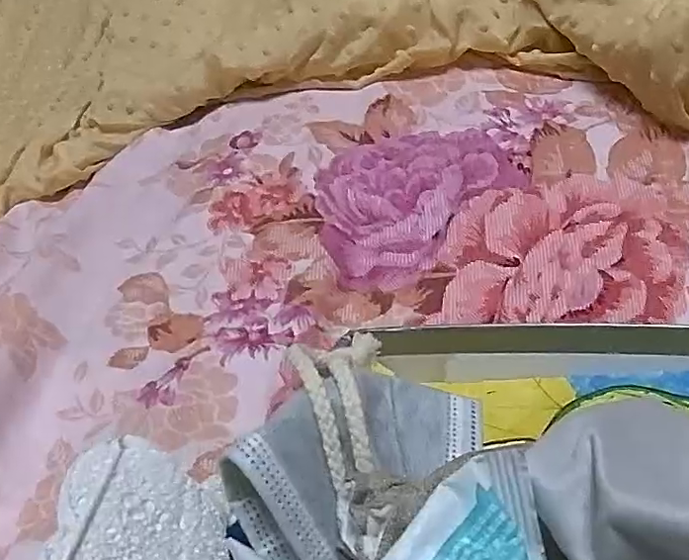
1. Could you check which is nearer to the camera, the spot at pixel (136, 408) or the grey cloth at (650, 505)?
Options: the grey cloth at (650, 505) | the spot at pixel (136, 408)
the grey cloth at (650, 505)
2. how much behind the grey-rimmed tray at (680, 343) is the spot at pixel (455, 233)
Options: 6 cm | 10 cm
10 cm
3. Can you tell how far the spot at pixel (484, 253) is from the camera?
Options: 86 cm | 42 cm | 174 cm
42 cm
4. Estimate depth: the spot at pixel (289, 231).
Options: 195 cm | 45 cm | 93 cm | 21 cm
45 cm
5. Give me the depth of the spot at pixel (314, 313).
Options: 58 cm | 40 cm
40 cm
